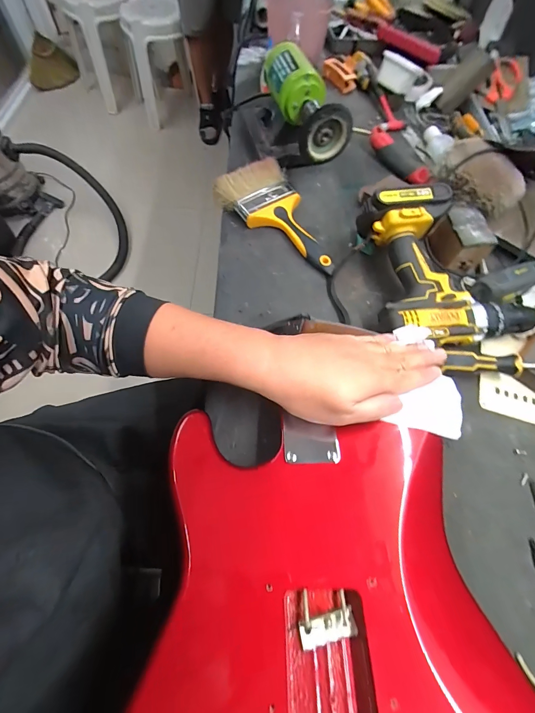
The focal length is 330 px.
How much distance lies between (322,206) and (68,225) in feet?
4.741

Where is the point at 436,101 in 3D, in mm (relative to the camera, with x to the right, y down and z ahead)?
(344, -518, 660)

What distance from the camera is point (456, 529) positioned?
0.329m

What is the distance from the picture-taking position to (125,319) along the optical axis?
1.048 ft

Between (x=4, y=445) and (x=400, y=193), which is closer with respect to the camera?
(x=4, y=445)

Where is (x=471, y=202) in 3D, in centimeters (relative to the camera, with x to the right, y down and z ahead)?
(28.8, -21.8, 46.0)

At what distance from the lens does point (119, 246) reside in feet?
5.138

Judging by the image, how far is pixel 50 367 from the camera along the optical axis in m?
0.331

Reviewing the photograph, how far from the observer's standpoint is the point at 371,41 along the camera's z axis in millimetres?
772

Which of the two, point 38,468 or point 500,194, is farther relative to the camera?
point 500,194

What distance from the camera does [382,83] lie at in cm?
64.9

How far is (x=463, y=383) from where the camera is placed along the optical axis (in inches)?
15.64

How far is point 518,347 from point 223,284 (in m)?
0.406

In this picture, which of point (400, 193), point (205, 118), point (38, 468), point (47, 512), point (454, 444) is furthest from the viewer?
point (205, 118)

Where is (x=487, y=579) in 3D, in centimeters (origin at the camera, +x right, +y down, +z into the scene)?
(20.8, 21.1, 30.7)

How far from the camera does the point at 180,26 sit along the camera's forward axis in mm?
1586

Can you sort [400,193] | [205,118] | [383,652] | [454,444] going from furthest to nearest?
[205,118], [400,193], [454,444], [383,652]

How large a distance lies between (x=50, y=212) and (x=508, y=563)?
1986 mm

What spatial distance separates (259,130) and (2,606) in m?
0.686

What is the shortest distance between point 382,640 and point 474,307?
0.346m

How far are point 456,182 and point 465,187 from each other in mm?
15

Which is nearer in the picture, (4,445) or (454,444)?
(4,445)

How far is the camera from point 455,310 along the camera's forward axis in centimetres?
38.2
